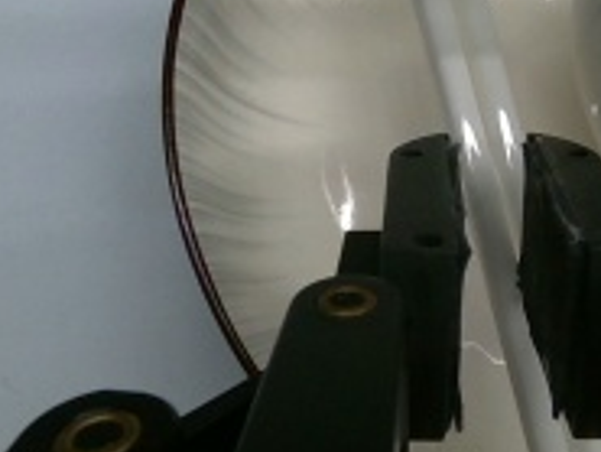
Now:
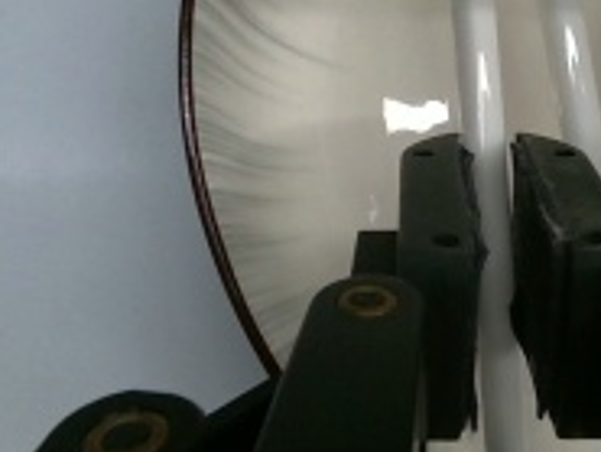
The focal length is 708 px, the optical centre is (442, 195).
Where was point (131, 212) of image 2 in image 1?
[129, 271]
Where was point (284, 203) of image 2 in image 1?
[266, 246]
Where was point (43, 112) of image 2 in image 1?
[45, 187]
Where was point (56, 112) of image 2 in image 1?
[56, 186]
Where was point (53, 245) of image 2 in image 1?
[59, 306]
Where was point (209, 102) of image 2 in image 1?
[191, 158]
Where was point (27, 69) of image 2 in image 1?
[28, 151]
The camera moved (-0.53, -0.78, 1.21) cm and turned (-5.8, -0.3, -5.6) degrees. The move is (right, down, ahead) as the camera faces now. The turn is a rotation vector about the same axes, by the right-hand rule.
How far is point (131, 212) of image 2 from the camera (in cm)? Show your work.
Match in image 1: (129, 271)
Lens distortion: small
Corrected for the turn = (129, 271) rotated by (5.8, 0.3, 5.6) degrees = (132, 169)
Disparity in y = 169 - 212 = -43 px
Pixels from centre = 169 - 195 = -26 px
Depth = (focal length · move down - pixels from centre · move ahead) / disparity = (708 · (-0.78) - (-26) · 1.21) / (-43) = (-552.24 - (-31.46)) / (-43) = -520.78 / (-43) = 12.1 cm
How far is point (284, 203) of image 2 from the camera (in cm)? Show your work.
Match in image 1: (266, 246)
Lens distortion: small
Corrected for the turn = (266, 246) rotated by (5.8, 0.3, 5.6) degrees = (269, 157)
Disparity in y = 157 - 203 = -46 px
Pixels from centre = 157 - 195 = -38 px
Depth = (focal length · move down - pixels from centre · move ahead) / disparity = (708 · (-0.78) - (-38) · 1.21) / (-46) = (-552.24 - (-45.98)) / (-46) = -506.26 / (-46) = 11.0 cm
